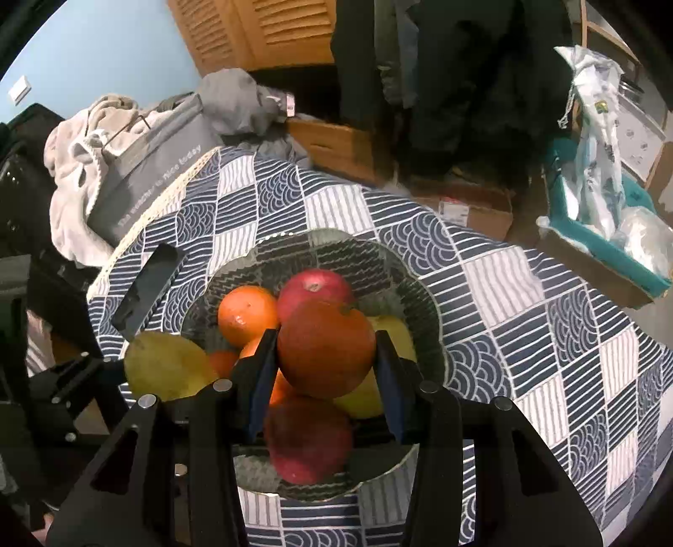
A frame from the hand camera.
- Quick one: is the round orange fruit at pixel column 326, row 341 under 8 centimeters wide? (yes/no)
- yes
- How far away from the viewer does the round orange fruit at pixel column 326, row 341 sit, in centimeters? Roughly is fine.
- 10 centimeters
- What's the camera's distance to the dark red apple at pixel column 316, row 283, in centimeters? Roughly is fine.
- 22 centimeters
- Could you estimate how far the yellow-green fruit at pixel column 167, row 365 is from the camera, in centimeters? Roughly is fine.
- 13 centimeters
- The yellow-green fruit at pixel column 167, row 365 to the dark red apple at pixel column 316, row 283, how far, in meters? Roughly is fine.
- 0.13 meters
